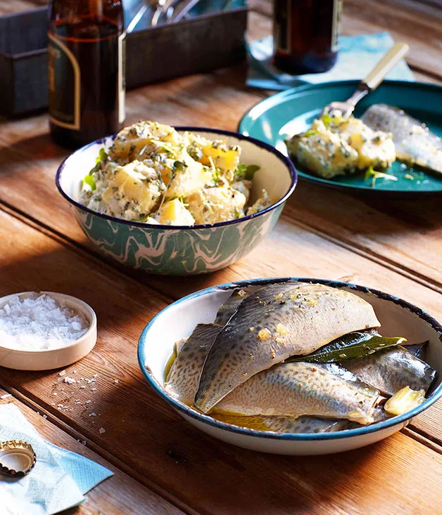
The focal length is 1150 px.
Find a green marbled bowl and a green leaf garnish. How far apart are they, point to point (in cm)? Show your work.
Green marbled bowl: pixel (182, 239), depth ≈ 85.2 cm
Green leaf garnish: pixel (349, 348), depth ≈ 75.4 cm
Difference in the image plane ≈ 13.4 cm
Depth difference = 85.2 − 75.4 = 9.8 cm
Straight-line distance = √(difference in the image plane² + depth difference²) = √(13.4² + 9.8²) = 16.6 cm
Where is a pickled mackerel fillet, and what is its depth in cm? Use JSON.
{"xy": [278, 333], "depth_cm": 74.1}
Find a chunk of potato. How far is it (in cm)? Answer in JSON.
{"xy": [144, 141], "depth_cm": 90.6}
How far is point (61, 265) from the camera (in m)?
0.931
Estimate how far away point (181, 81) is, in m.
1.310
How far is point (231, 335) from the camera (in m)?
0.746
